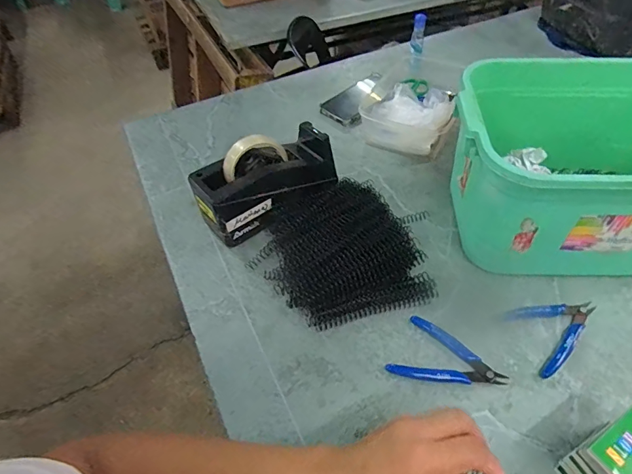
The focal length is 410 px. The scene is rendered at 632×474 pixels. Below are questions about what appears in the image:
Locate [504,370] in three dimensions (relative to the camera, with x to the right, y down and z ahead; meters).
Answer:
(0.214, 0.151, 0.447)

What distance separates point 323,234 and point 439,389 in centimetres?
23.2

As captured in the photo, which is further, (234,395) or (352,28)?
(352,28)

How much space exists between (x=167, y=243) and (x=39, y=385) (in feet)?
4.392

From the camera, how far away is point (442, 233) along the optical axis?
584mm

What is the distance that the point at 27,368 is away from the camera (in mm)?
1637

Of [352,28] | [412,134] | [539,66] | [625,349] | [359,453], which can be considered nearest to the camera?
[359,453]

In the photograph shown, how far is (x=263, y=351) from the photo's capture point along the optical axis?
0.497 metres

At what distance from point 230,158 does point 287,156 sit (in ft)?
0.281

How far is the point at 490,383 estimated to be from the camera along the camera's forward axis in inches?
17.26

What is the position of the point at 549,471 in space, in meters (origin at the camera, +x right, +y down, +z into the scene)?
(0.228, 0.229, 0.381)

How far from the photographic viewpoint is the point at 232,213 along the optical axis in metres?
0.571

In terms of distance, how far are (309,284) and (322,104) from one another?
461mm

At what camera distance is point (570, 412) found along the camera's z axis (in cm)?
41.2

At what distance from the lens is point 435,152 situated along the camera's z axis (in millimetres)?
686

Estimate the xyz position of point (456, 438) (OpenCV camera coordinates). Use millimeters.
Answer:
(93, 133, 263)

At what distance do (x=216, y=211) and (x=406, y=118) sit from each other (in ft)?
1.180

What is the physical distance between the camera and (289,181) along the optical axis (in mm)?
609

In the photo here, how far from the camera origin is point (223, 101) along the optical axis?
91.9 cm

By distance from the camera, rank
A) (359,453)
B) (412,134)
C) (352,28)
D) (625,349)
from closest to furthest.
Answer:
(359,453) → (625,349) → (412,134) → (352,28)

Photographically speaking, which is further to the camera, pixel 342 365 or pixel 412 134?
pixel 412 134

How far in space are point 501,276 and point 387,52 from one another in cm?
69.1

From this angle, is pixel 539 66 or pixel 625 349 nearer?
pixel 625 349
